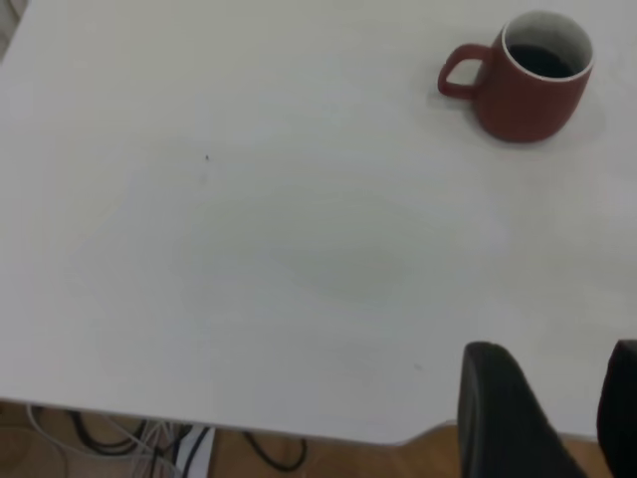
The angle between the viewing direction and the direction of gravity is 27°.
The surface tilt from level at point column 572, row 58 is 69°.
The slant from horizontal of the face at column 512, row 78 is 87°.
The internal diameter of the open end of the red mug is 7.4 cm.
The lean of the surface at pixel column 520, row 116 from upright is 0°.
